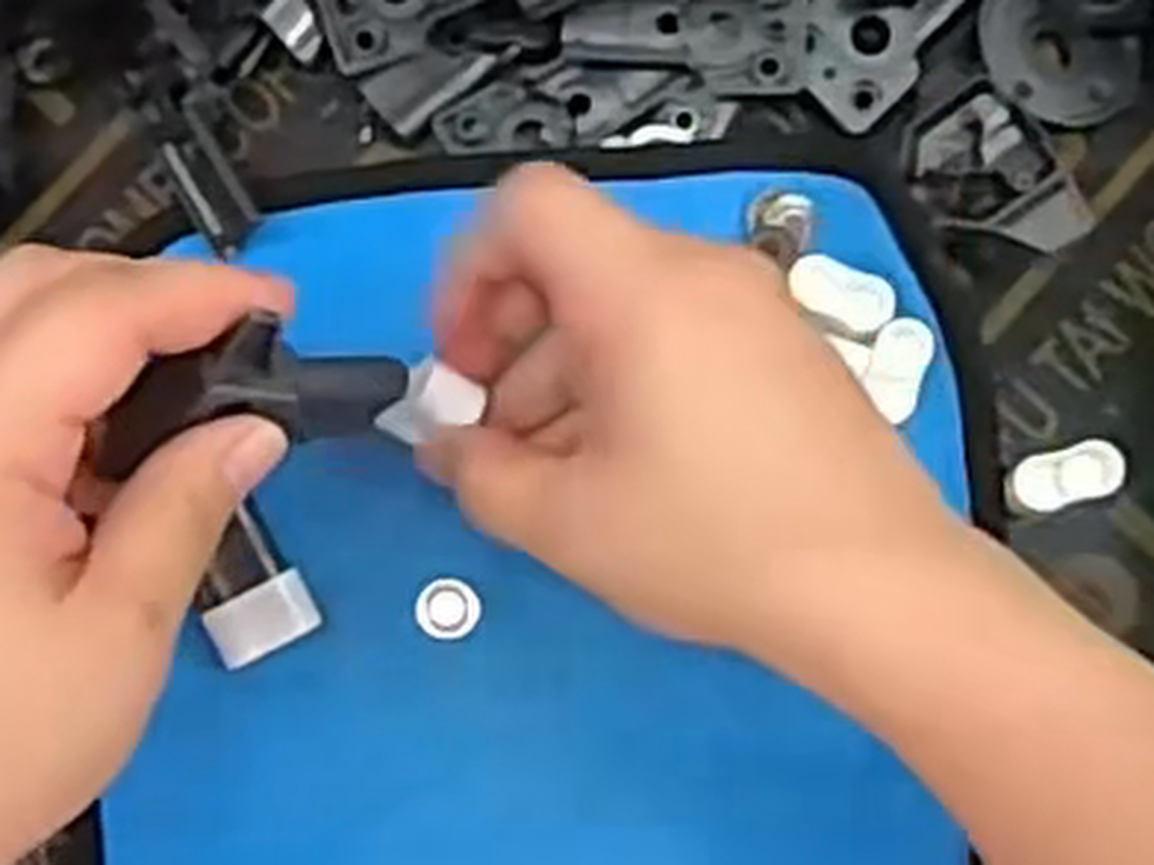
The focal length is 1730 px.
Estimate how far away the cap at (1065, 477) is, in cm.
41.5
